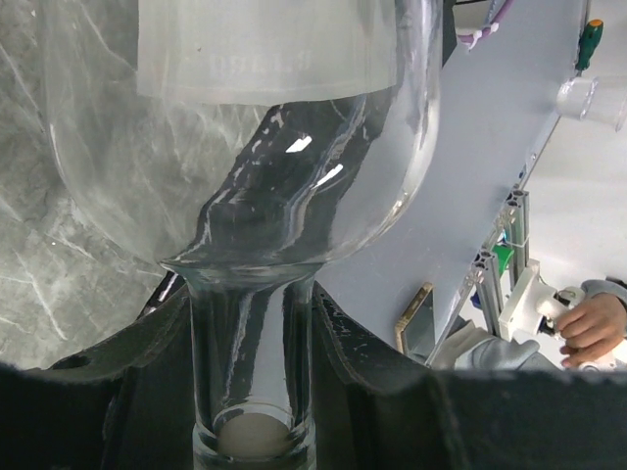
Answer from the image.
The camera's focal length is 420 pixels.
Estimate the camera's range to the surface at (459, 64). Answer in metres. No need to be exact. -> Maybe 0.42 metres.
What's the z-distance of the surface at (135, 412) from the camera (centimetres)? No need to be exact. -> It's roughly 6 centimetres from the lens.
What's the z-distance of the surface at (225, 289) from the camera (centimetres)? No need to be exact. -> Around 11 centimetres.
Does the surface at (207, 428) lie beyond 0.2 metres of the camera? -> no
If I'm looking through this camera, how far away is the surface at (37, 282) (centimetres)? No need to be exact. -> Close to 18 centimetres.
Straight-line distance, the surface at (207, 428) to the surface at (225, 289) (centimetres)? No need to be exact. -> My estimate is 4 centimetres.
